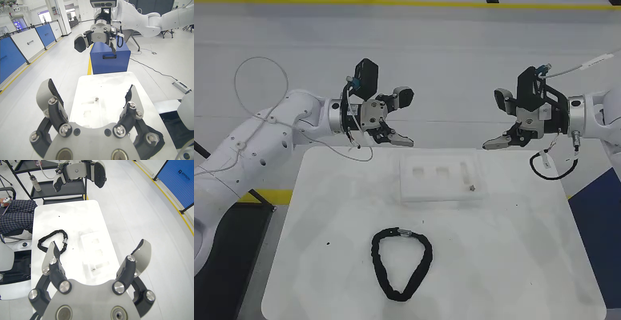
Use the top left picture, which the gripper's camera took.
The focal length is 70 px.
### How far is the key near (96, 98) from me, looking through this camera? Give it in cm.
54.8 centimetres

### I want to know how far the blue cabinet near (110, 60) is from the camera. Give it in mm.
767 millimetres

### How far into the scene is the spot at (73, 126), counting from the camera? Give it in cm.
6.4 centimetres

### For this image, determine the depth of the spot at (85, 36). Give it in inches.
9.7 inches

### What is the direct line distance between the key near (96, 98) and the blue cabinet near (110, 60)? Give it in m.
0.441 metres

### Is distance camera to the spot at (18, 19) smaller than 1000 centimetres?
Yes

